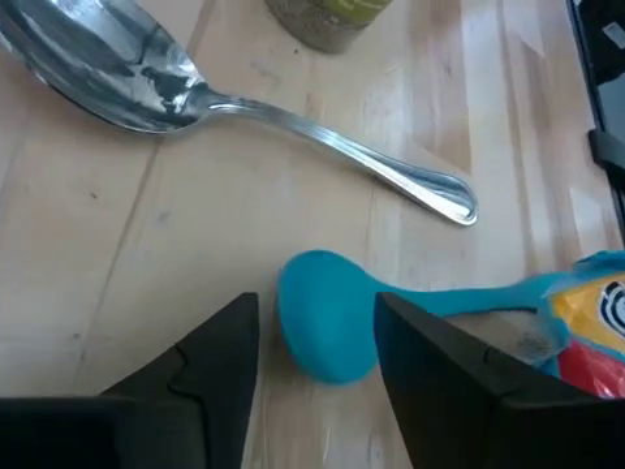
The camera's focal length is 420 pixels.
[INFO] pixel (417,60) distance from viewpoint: 0.200 m
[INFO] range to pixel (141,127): 0.101 m
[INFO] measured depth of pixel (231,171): 0.121 m
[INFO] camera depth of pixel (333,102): 0.157 m
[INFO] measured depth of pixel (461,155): 0.195 m
